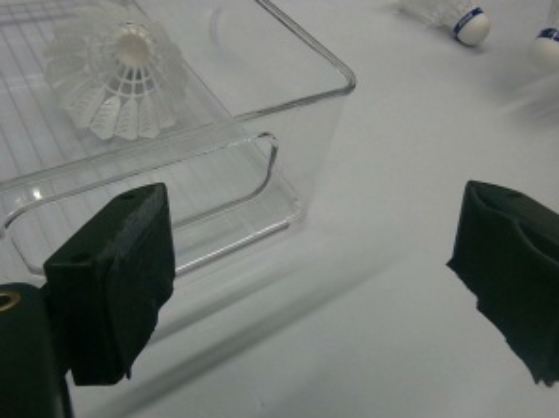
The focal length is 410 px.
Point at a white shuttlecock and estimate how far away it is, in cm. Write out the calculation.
Pixel: (115, 70)
Edges: (46, 70), (185, 70)
Size in pixels = 185 - 46 = 139 px
Physical size ≈ 6.9 cm
Depth = focal length · physical size / size in pixels = 410 · 6.9 / 139 = 20.4 cm
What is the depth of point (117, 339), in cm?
7.3
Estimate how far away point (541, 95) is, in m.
0.328
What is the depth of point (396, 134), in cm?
26.1
